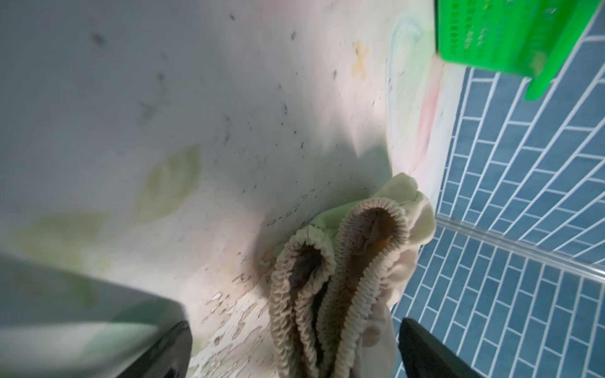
[INFO] the green basket at pixel <511, 35> alignment move from the gripper's centerline: right 18.0 cm, up 12.5 cm
[INFO] camera depth of the green basket at pixel <511, 35>: 17.5 cm
